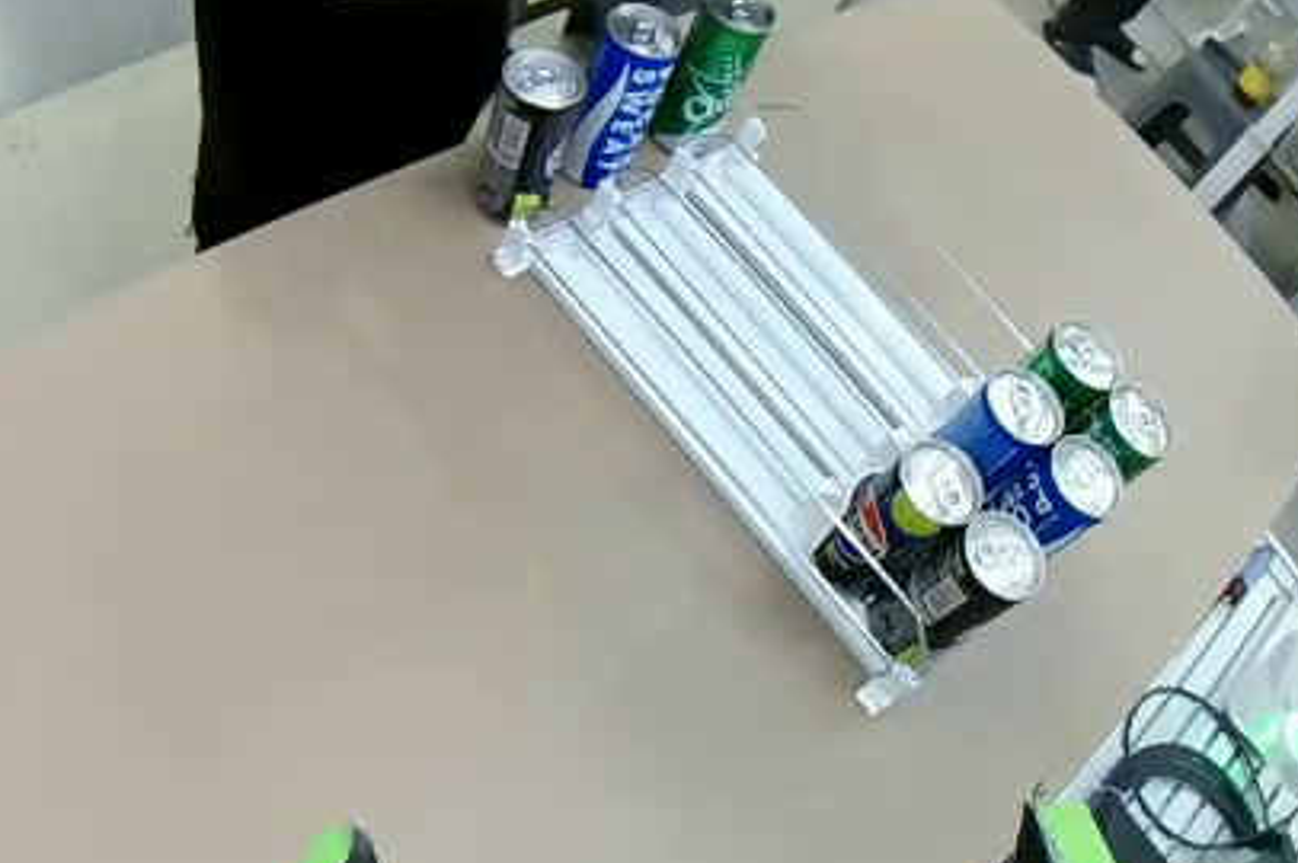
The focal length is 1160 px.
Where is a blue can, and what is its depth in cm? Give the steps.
Pixel: (1066, 487)
Opposite edges: (1031, 460), (1088, 529)
Apparent size = sqrt((1088 - 1031)^2 + (529 - 460)^2) = 89 px
True size ≈ 5.1 cm
Distance = focal length * true size / apparent size = 1160 * 5.1 / 89 = 66.5 cm
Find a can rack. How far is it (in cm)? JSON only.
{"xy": [791, 365], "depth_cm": 76.9}
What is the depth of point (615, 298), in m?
0.748
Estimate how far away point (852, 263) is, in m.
0.838
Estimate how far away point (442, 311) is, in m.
0.709
